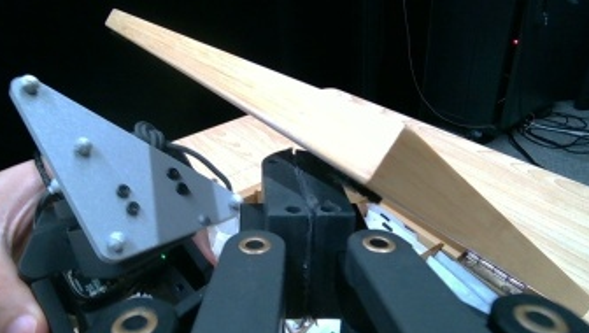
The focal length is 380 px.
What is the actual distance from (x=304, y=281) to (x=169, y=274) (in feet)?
0.374

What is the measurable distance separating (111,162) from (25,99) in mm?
34

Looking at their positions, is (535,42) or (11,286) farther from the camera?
(535,42)

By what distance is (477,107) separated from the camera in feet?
5.464

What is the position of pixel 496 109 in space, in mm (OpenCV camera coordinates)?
(840, -240, 1655)

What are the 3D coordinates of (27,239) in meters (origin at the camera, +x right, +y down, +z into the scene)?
(-0.119, 0.033, 0.159)

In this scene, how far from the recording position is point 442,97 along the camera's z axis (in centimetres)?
173.6

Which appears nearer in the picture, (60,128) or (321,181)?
(321,181)

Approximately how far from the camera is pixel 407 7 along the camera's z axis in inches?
61.94

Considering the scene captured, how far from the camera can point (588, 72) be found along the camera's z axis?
1970 millimetres

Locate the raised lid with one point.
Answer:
(381,146)

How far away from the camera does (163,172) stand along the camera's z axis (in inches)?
5.43

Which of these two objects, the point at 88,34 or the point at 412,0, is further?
the point at 412,0

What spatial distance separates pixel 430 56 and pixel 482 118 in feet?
1.120

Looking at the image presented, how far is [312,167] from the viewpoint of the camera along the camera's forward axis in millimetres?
103

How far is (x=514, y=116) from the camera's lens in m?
1.733

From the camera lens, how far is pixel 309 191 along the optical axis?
8.9 centimetres

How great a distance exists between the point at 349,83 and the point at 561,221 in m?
1.339
